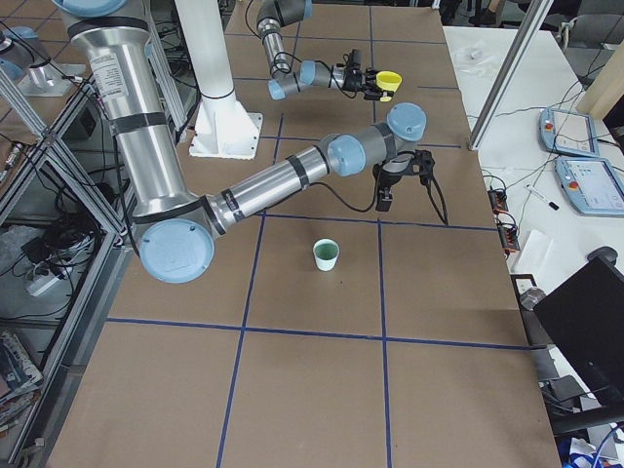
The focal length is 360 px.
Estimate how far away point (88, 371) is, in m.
0.954
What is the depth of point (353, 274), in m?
1.122
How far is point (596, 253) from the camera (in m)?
1.268
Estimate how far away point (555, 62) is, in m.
2.000
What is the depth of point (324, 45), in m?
1.898
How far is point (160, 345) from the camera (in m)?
0.996
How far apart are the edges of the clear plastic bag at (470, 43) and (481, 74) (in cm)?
21.2
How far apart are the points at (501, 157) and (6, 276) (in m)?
2.552
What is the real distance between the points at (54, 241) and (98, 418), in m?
1.429
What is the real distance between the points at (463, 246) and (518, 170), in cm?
58.2
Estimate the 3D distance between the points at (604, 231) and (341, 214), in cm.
99.2
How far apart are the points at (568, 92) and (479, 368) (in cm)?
160.0
